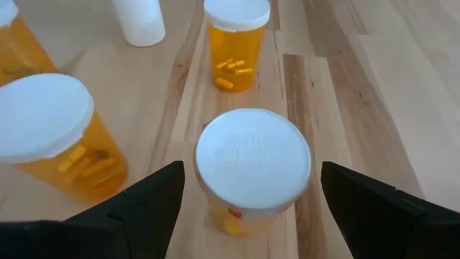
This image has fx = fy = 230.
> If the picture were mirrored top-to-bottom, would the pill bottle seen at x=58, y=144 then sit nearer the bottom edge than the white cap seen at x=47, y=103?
no
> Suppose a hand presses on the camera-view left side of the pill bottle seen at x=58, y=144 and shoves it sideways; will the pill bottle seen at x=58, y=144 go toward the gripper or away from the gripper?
toward the gripper
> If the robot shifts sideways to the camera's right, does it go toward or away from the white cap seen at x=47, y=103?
away from
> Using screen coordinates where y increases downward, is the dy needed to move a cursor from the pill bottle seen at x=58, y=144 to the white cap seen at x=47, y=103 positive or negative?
negative
